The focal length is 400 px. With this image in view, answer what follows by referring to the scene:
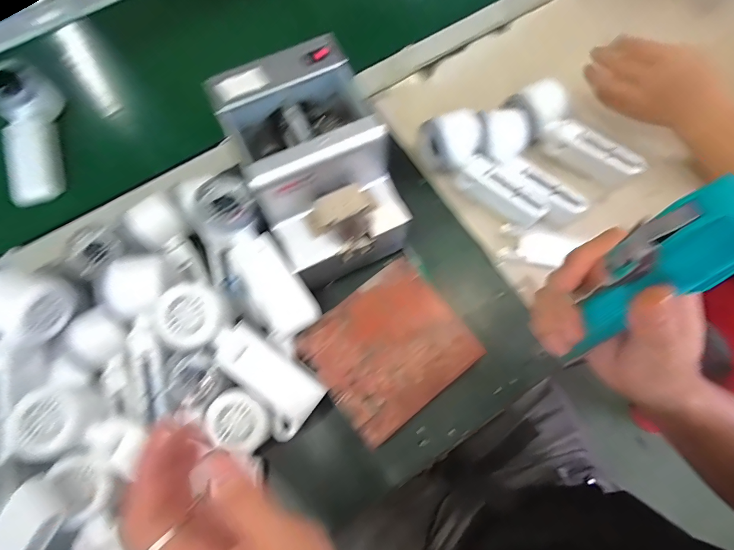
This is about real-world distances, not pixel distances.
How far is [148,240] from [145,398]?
162 millimetres

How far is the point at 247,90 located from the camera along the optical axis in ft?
1.174

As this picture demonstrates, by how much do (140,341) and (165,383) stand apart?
47 mm

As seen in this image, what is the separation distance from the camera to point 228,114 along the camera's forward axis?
359mm

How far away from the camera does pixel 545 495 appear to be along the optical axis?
0.467 m

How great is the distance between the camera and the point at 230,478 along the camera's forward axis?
0.225 metres

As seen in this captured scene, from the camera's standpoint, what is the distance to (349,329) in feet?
1.298

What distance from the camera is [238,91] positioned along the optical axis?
0.359m

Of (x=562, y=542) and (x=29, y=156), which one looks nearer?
(x=562, y=542)

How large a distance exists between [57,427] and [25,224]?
2.024 feet

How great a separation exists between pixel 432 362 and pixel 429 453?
0.098 m

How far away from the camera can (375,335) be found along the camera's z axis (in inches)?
15.63

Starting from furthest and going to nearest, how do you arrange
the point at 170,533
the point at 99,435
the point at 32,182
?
the point at 32,182 > the point at 99,435 > the point at 170,533

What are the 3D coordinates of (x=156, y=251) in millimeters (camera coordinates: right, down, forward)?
(-217, -23, 420)

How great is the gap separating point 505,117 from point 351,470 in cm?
42.8

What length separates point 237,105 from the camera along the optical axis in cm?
35.5

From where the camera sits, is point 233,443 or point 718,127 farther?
point 718,127

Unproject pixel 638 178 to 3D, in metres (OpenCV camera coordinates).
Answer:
(0.314, -0.111, 0.466)

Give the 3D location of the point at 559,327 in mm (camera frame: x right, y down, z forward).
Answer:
(125, 35, 261)

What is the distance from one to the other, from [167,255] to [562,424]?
55.5cm

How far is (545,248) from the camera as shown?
46.0 cm

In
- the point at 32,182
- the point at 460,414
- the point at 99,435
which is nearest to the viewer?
the point at 99,435
